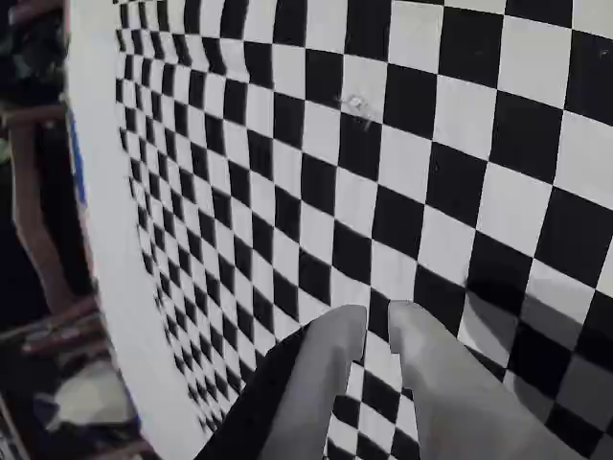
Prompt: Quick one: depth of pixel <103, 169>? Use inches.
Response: 18 inches.

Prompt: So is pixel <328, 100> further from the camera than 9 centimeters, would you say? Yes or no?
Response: Yes.

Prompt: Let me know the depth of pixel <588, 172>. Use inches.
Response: 4 inches.

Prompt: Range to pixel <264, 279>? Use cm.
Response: 25 centimeters.

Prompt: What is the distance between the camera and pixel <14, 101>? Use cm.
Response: 81 centimeters.

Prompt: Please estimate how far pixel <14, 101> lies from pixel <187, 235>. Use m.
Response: 0.79 meters.

